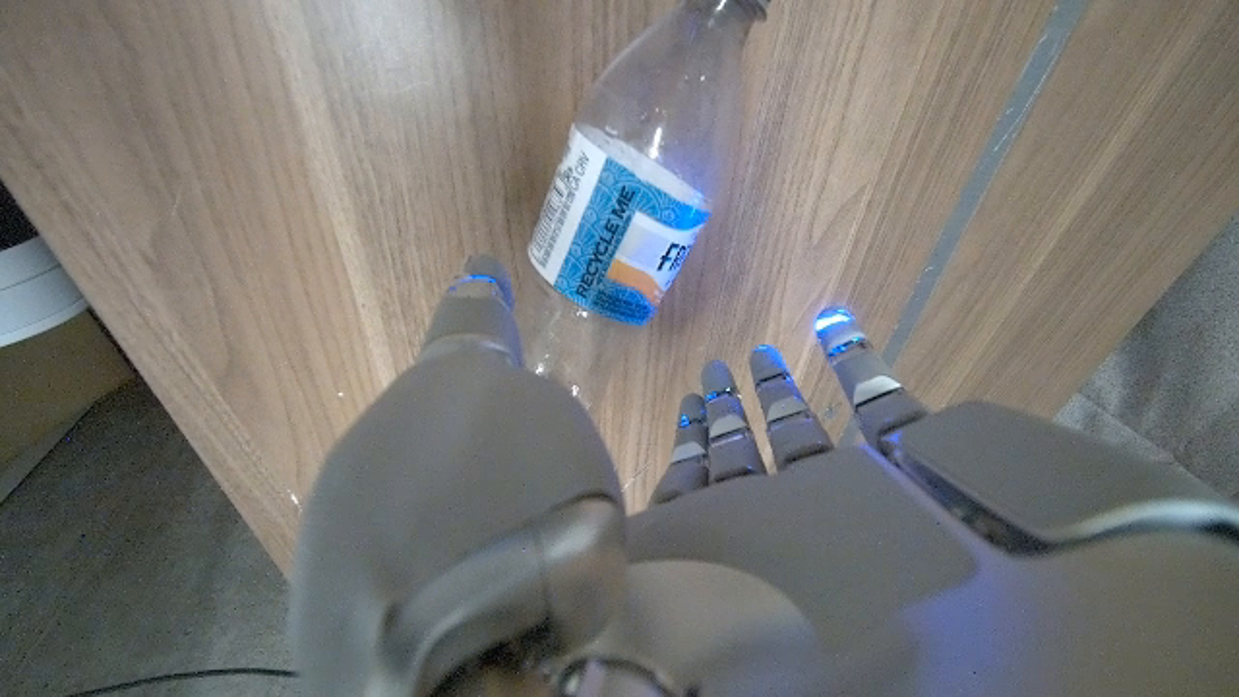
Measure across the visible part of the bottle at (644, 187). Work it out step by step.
Physical size ~ 5.9 cm
Edge pixels: (566, 150), (708, 217)
Size in pixels = sqrt((708 - 566)**2 + (217 - 150)**2) = 157 px
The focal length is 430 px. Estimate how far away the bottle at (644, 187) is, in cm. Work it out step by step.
Distance from the camera = focal length * physical size / size in pixels = 430 * 5.9 / 157 = 16.2 cm
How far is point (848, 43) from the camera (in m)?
0.202
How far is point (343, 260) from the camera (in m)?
0.207
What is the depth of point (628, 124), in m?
0.155
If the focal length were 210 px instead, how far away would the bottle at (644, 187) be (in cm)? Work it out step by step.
Distance from the camera = focal length * physical size / size in pixels = 210 * 5.9 / 157 = 7.9 cm
